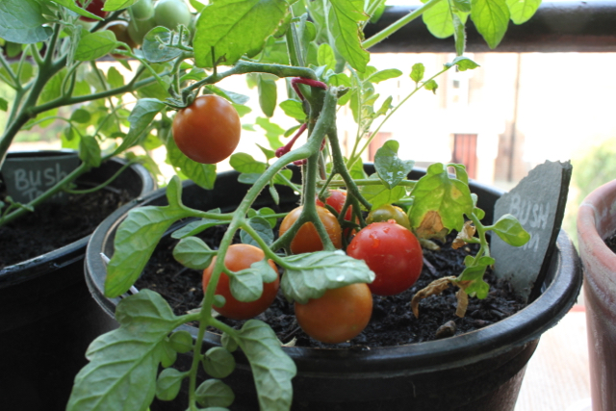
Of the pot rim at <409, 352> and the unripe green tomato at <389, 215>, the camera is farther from the unripe green tomato.
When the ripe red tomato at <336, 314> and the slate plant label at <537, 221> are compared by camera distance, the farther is the slate plant label.
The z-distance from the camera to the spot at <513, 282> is 50 centimeters.
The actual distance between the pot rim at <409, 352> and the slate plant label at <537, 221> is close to 17 centimeters.
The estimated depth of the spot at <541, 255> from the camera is 46 centimeters.
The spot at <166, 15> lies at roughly 56 centimeters from the camera.
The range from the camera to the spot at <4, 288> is 51 centimeters.
